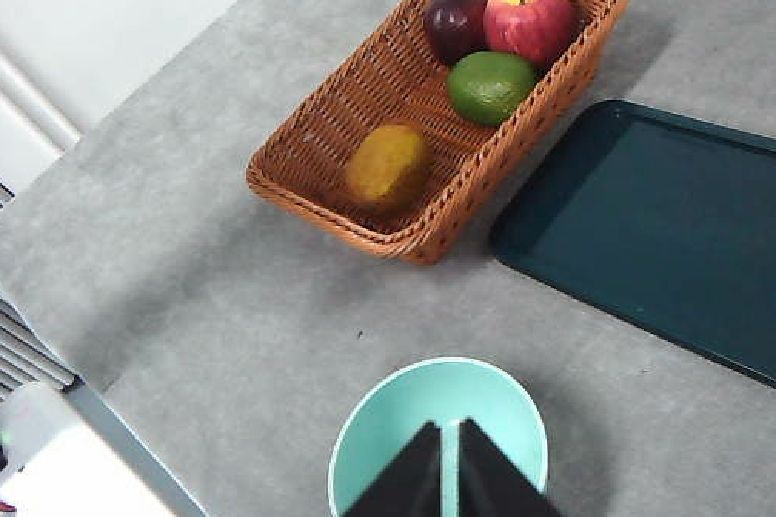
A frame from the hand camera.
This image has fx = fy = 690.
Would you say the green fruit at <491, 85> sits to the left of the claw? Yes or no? no
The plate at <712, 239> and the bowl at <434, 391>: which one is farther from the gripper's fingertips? plate
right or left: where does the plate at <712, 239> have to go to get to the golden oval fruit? left
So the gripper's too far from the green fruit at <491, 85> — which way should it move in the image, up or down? up
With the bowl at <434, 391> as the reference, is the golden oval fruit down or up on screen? up
